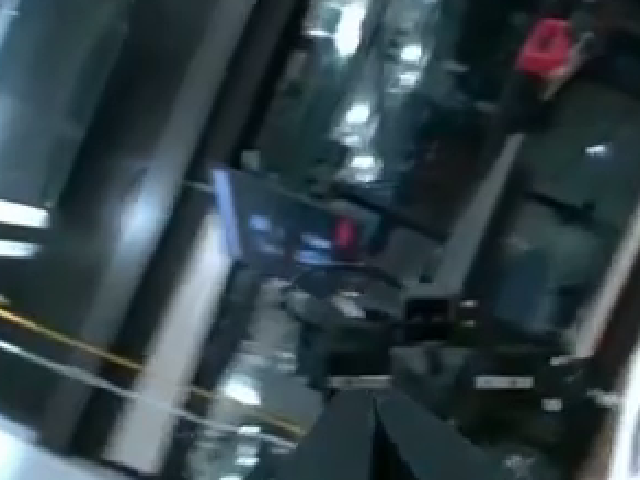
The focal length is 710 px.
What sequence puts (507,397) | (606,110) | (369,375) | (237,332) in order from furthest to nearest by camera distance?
(237,332), (606,110), (507,397), (369,375)

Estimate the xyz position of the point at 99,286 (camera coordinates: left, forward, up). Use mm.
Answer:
(1070, 3427, -227)

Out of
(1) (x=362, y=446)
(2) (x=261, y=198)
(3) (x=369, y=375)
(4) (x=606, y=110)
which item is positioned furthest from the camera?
(4) (x=606, y=110)

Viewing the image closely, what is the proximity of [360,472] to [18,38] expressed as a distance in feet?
11.290

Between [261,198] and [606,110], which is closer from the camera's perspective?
[261,198]

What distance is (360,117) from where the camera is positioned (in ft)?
10.953

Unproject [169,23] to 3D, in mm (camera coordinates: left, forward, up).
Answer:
(702, 3384, 1006)

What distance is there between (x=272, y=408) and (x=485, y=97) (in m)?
1.714

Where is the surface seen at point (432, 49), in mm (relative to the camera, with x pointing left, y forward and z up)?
(-507, 3280, 852)

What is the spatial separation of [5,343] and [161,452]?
3.131ft

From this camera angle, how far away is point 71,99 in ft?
11.176

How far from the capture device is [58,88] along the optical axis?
131.16 inches

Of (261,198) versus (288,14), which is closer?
(261,198)

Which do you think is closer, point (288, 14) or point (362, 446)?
point (362, 446)

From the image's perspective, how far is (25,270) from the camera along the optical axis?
137.61 inches

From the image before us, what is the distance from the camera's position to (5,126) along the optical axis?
10.308ft

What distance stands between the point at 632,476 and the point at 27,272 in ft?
11.415

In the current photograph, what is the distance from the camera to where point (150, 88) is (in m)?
3.398

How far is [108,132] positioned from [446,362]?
10.232 feet

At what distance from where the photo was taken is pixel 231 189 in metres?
1.613

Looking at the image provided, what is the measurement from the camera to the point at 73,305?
344.6 centimetres

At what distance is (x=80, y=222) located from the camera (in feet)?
11.321

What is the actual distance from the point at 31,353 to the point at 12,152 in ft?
3.226
